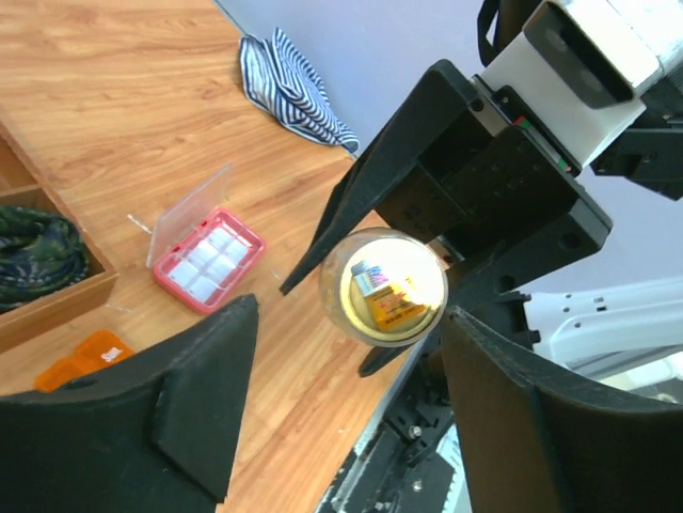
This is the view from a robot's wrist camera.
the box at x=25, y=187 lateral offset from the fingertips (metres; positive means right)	-0.235
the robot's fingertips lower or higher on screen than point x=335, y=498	higher
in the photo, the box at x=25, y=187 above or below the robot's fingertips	above
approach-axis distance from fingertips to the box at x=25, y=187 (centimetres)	14.3
